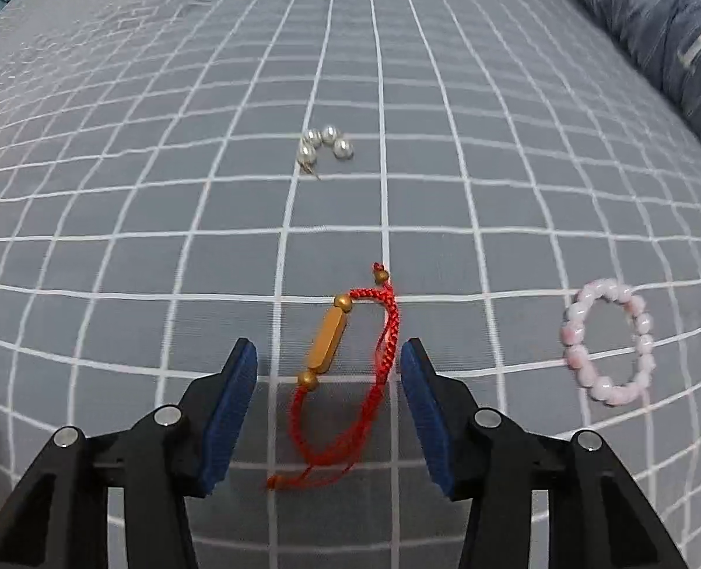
Check whether the distance from the camera to the spot at <533, 368> exceeds 20 centimetres. Reply YES or NO. NO
what's the gap in depth from the spot at <486, 445> to the spot at <540, 397>
Report lengths in centimetres. Just the number. 7.7
Okay, how far behind the spot at <34, 368> does the spot at <134, 116> sit (centimetres)? Just the number. 8.9
Is the spot at <178, 10> or the spot at <480, 329> the nearer one? spot at <480, 329>
Straight-line distance, the spot at <34, 368> to the spot at <480, 329> (centimetres)? Just the number. 22.6
If I drew a straight line from the spot at <178, 10> to the spot at <486, 445>, how long would it be (centimetres)? Just the number. 51.9
